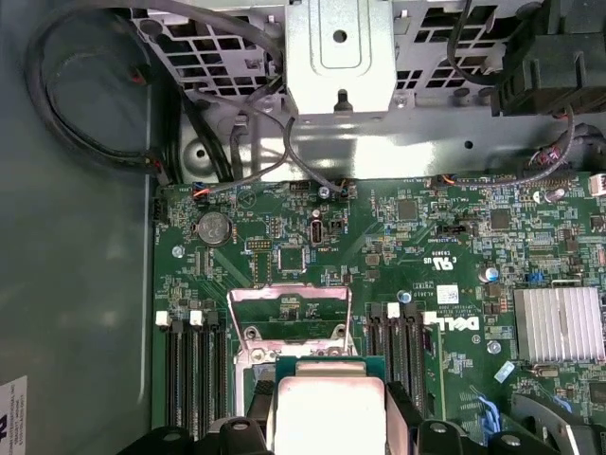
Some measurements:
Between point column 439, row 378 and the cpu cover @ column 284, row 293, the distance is 10.7 cm.
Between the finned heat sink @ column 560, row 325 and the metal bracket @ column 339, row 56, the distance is 19.7 cm.
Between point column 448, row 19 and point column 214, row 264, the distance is 18.8 cm.
